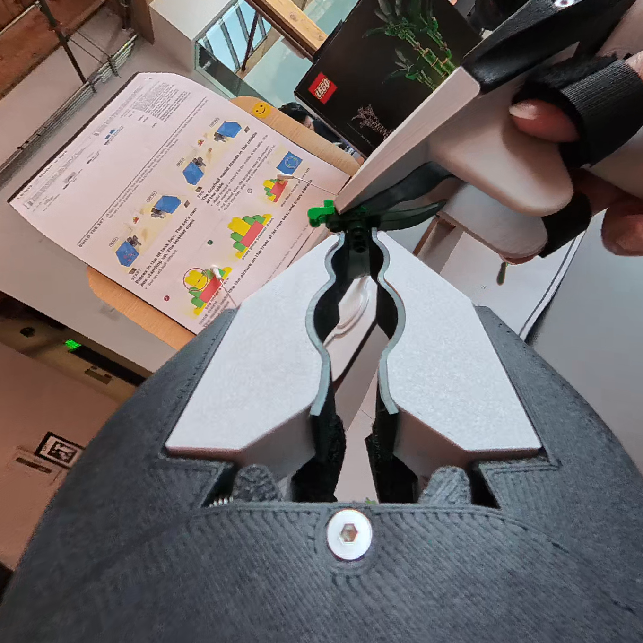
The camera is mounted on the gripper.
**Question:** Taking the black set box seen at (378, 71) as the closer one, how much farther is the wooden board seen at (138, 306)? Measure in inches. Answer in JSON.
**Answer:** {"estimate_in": 3.7}

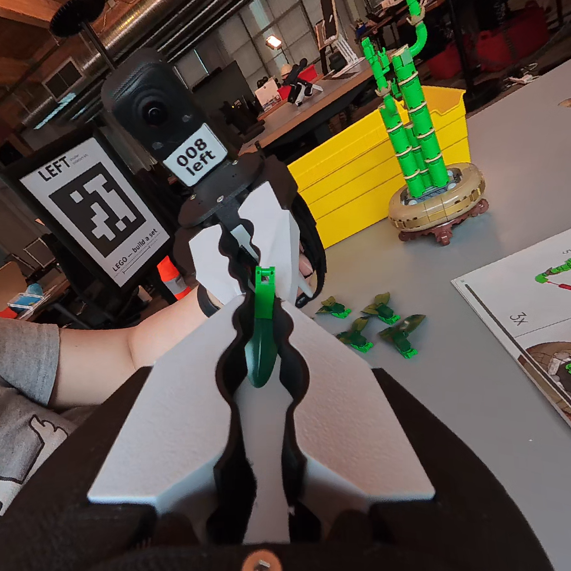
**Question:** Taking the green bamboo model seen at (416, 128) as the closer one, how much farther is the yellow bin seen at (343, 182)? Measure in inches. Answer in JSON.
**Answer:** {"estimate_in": 5.1}

